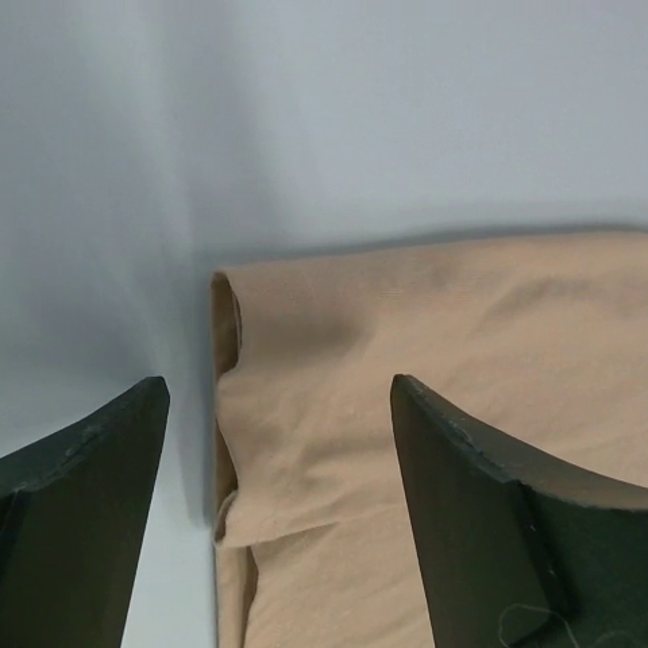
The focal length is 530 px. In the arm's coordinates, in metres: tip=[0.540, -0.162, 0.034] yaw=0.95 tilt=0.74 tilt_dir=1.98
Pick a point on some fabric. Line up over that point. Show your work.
Fabric: pixel (570, 340)
Where the gripper would land: (264, 371)
Offset right in the image ≈ 0.143 m
Offset up in the image ≈ -0.012 m (measured in the arm's xy plane; from this camera angle, the point appears above the landing spot)
Image right, in the arm's axes = (cos(yaw), sin(yaw)) = (cos(0.95), sin(0.95)) = (0.582, 0.813)
Image up, in the arm's axes = (-sin(yaw), cos(yaw)) = (-0.813, 0.582)
Move = offset right × image right + offset up × image up = 0.143 × (0.582, 0.813) + (-0.012) × (-0.813, 0.582) = (0.093, 0.109) m
Goal = tip + move = (0.540, -0.162) + (0.093, 0.109) = (0.633, -0.053) m
Distance to move = √(0.093² + 0.109²) = 0.143 m
Lined up to begin with (within 0.02 m)? 0.143 ≥ 0.02, so no
